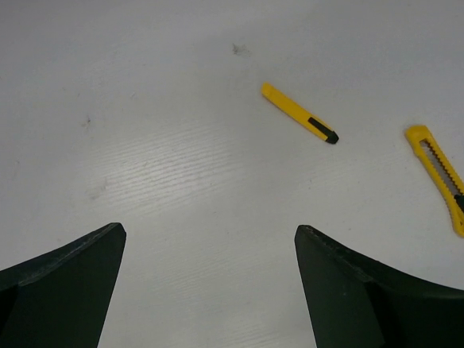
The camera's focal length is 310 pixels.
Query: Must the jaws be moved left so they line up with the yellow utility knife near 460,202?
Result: no
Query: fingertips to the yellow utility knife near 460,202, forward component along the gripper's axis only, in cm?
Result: 11.3 centimetres
